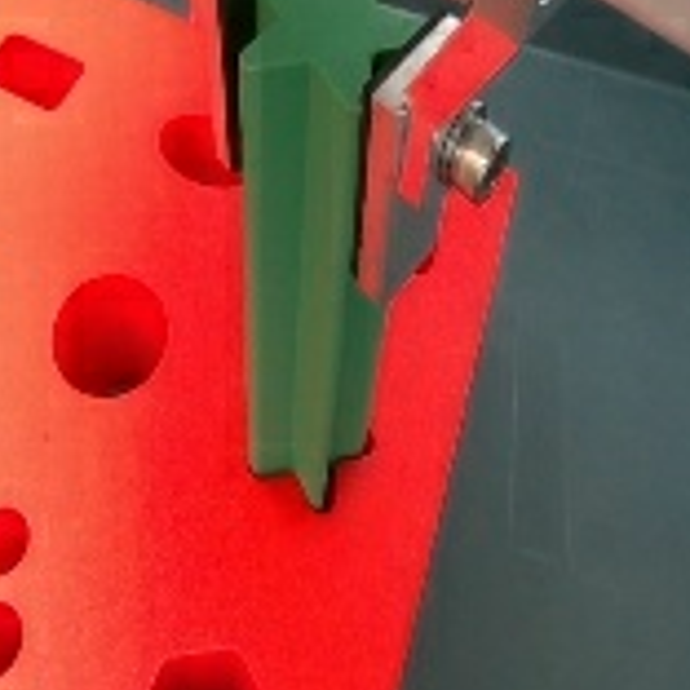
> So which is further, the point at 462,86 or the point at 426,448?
the point at 426,448
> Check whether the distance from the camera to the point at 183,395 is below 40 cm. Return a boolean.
true
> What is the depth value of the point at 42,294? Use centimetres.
approx. 21.3 cm
